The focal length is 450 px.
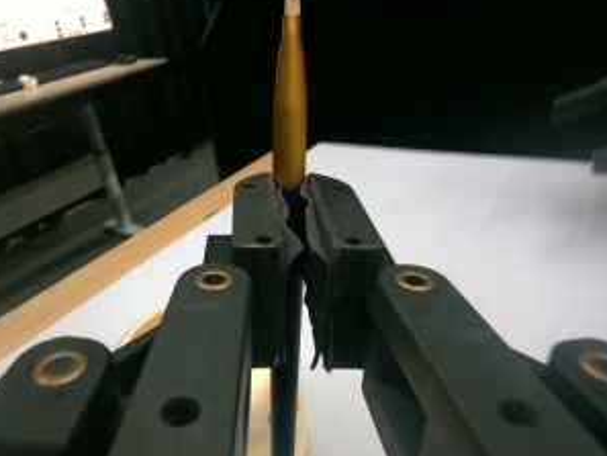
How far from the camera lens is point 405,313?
0.231 feet

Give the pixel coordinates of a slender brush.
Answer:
(289, 99)

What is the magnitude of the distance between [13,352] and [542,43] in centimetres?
90.8

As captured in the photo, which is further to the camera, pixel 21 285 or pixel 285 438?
pixel 21 285

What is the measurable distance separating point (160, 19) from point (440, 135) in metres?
2.06

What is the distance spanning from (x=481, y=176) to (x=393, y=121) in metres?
0.46

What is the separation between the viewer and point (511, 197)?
544 mm

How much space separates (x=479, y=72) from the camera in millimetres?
880

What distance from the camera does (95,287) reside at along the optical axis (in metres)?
0.49

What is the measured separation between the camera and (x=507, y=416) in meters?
0.06

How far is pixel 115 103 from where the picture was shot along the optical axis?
2312 mm

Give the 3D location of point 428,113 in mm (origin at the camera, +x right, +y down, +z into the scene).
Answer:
(259, -241, 965)

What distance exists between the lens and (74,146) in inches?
70.60

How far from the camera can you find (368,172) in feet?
2.13

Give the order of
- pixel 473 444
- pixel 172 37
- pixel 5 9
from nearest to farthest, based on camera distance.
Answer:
pixel 473 444 → pixel 5 9 → pixel 172 37

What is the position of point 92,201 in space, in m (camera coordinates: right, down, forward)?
(-1.165, -0.148, 2.350)

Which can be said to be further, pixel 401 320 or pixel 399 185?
pixel 399 185

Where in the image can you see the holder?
(146,330)

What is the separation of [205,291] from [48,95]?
136.4cm
